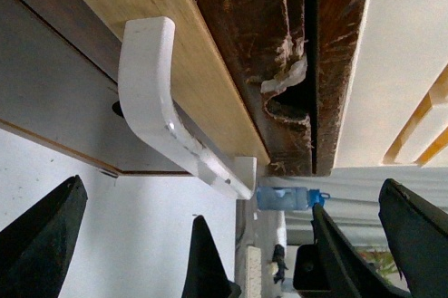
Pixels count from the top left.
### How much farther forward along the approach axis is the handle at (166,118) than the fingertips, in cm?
about 0.6 cm

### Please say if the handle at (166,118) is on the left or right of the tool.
left

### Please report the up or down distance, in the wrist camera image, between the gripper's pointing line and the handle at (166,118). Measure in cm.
up by 1.7 cm

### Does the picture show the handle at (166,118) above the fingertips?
yes

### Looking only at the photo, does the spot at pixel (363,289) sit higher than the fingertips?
no

